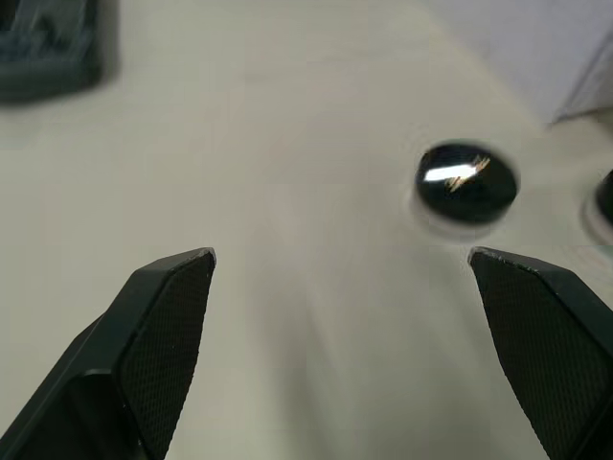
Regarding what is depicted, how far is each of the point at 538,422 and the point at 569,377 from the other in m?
0.015

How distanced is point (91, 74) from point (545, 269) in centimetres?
38.7

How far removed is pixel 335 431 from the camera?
154mm

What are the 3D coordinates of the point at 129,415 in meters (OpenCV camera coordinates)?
(-0.028, 0.029, 0.058)

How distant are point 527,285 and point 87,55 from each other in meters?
0.378

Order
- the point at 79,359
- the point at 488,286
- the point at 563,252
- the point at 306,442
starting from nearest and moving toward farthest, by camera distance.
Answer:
the point at 79,359 < the point at 488,286 < the point at 306,442 < the point at 563,252

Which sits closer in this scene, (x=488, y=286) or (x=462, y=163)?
(x=488, y=286)

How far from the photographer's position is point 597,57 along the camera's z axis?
0.223m

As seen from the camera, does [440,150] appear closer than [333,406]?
No

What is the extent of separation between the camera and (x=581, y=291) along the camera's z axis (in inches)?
2.71

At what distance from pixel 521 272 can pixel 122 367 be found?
7.7 cm

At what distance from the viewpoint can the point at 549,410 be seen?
68 millimetres

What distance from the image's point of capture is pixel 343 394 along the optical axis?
6.46 inches

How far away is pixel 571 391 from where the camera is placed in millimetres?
63

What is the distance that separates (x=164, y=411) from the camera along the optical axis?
6.8 cm

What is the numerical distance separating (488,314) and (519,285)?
17mm

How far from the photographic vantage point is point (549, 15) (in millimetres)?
242

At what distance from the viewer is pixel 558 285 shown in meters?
0.071

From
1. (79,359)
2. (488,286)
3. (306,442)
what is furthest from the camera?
(306,442)

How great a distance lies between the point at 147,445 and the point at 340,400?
0.377 ft

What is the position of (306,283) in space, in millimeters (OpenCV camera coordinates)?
(-1, 29, 201)

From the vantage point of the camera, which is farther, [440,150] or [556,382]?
[440,150]

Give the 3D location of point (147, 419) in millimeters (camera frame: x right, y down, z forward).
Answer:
(-27, 32, 62)
